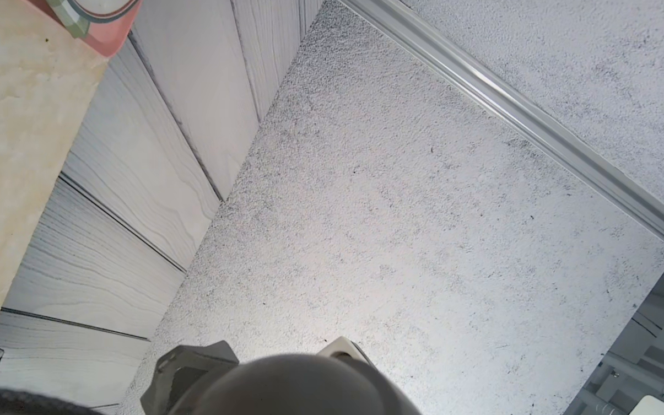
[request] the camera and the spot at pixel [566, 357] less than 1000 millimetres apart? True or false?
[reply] True.
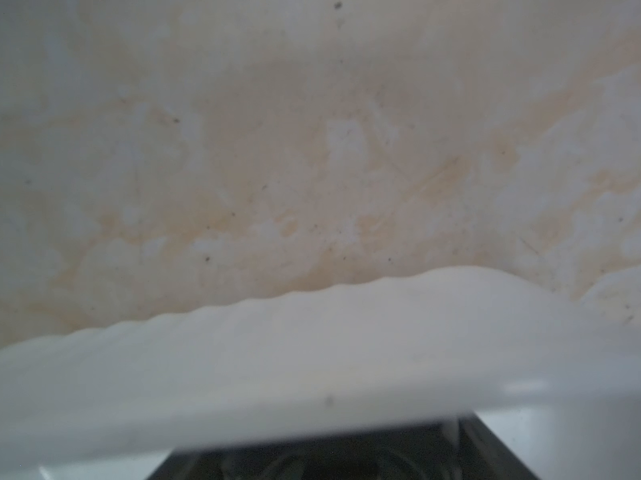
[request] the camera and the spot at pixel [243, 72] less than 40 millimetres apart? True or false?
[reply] False.
